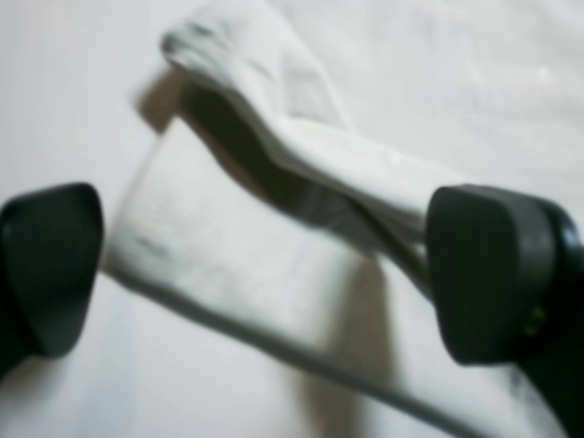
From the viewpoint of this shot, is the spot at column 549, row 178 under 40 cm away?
Yep.
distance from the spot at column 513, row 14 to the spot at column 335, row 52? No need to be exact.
7 cm.
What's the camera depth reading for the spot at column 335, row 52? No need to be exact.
16 cm.
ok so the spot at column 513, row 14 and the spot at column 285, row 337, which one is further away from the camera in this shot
The spot at column 513, row 14.
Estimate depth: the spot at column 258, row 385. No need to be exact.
14 cm.
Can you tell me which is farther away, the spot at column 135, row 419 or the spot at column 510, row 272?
The spot at column 135, row 419.
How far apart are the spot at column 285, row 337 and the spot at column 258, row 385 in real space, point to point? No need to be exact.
2 cm.
